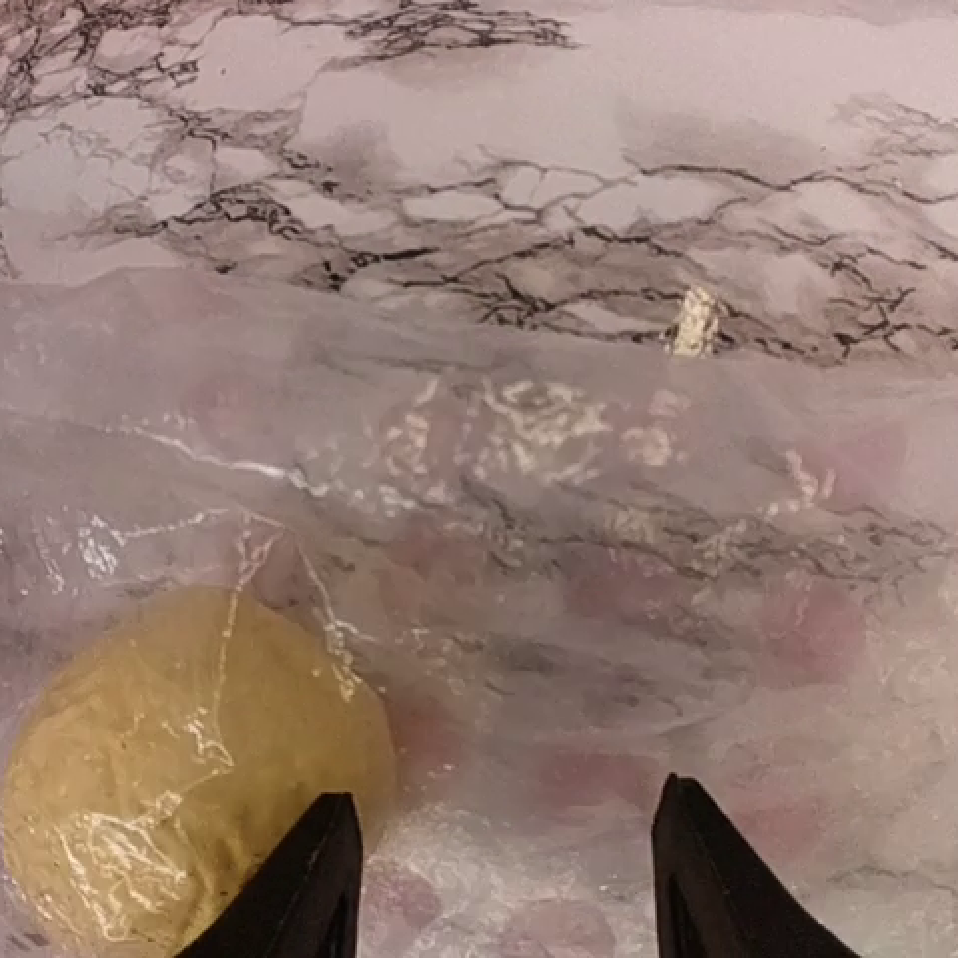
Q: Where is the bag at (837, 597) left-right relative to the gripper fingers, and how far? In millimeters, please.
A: right by 71
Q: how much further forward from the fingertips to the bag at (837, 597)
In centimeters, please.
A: 4.5
